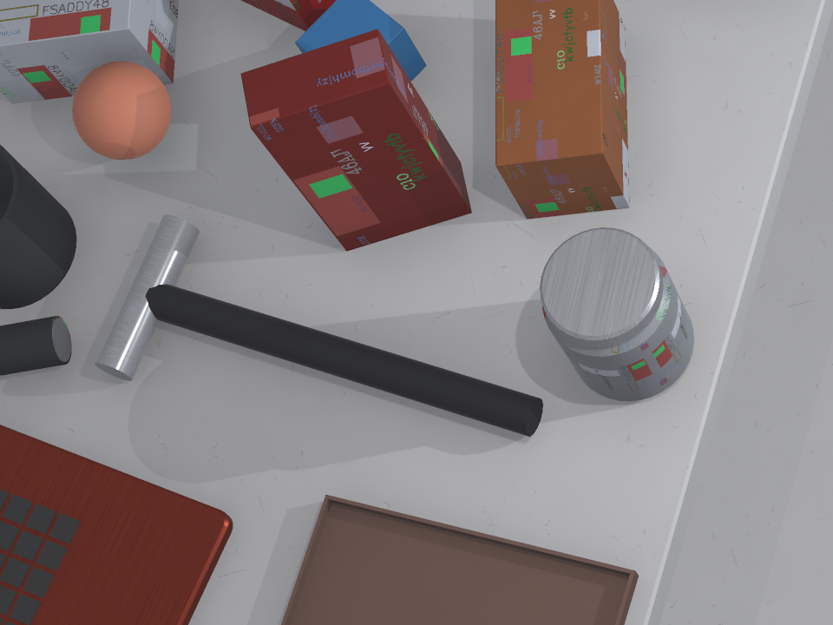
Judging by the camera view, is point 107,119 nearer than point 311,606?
No

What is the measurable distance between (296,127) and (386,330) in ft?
0.59

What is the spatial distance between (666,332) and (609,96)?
16.9cm

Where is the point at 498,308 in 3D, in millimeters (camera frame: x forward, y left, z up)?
(1472, -52, 2)

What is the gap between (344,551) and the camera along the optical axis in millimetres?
1436

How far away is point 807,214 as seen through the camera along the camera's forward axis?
93.15 inches

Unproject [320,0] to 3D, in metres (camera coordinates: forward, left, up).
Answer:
(1.579, 0.065, 0.213)

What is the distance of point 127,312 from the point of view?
1519mm

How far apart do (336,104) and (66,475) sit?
1.071 feet

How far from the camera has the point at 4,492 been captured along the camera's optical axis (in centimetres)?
150.9

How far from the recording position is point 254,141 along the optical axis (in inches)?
61.89

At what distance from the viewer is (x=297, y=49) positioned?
1.59 m

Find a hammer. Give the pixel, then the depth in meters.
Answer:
(290, 341), 1.477 meters

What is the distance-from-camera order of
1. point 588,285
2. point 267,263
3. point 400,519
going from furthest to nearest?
point 267,263
point 400,519
point 588,285

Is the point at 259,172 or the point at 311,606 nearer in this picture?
the point at 311,606

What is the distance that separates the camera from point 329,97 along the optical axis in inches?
53.12

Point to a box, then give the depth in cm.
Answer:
(357, 140), 139.3 cm

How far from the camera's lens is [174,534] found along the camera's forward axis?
146.4 cm

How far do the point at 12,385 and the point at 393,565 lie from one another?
1.008ft
